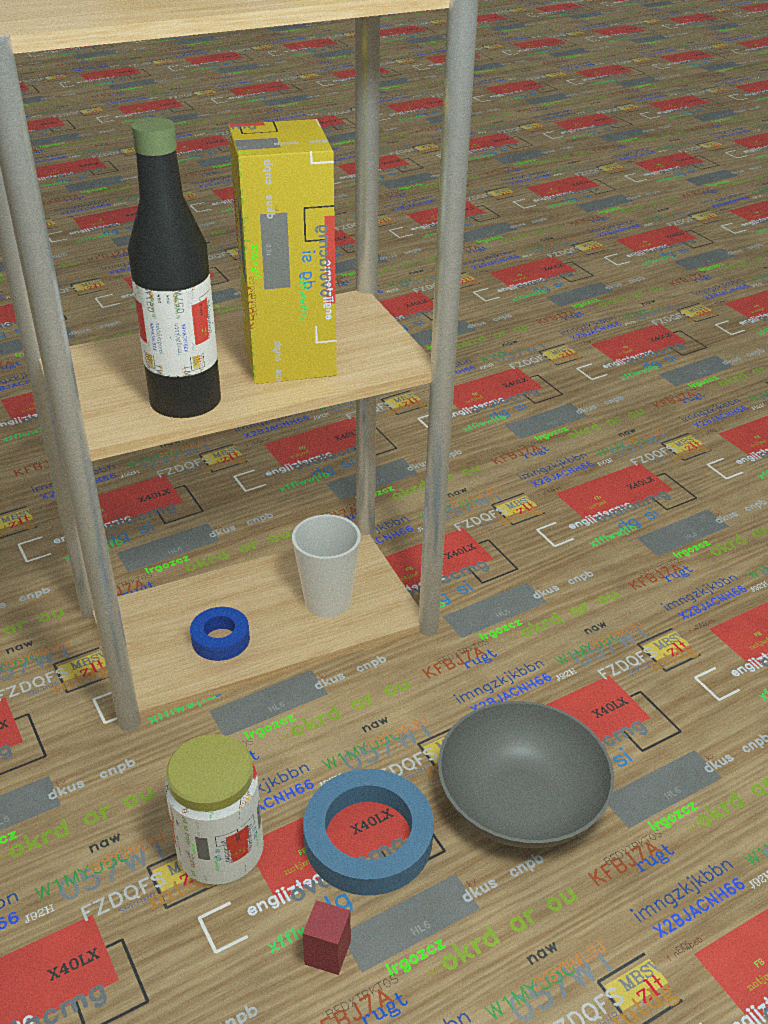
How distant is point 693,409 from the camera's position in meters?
1.502

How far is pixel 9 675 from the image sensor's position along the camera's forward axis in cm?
109.9

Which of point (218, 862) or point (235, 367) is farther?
point (235, 367)

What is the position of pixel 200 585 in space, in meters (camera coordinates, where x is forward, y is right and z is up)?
(1.193, -0.202, -0.081)

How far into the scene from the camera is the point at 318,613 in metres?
1.154

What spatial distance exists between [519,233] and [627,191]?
0.304m

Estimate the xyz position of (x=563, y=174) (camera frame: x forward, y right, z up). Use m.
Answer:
(2.167, 0.359, 0.675)

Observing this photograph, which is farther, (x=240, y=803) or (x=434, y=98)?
(x=434, y=98)

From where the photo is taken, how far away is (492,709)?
1018mm

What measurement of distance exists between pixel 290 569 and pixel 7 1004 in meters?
0.528

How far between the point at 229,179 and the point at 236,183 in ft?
4.385

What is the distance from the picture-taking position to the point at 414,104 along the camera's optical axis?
248.6cm

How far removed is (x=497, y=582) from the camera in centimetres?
121.9

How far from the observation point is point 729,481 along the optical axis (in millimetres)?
1373

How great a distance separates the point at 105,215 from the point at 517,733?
1.373 m

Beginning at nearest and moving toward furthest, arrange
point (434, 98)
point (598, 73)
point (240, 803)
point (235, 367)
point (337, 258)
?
1. point (240, 803)
2. point (235, 367)
3. point (337, 258)
4. point (434, 98)
5. point (598, 73)

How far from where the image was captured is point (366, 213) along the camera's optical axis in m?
1.019
